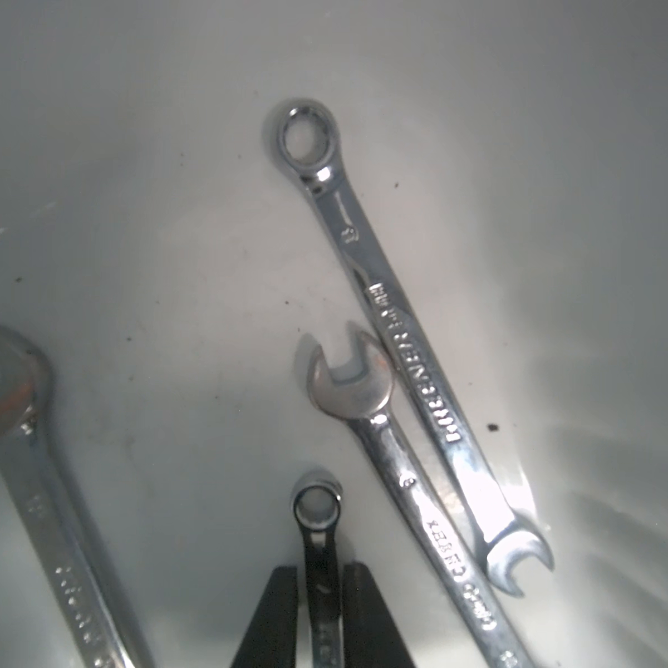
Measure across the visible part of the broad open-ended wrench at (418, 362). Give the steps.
Real span ≈ 11.3 cm
Edge pixels: (289, 104), (518, 562)
Span in pixels = sqrt((518 - 289)^2 + (562 - 104)^2) = 512 px
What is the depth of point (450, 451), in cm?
8.9
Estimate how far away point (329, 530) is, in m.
0.089
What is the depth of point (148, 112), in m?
0.081
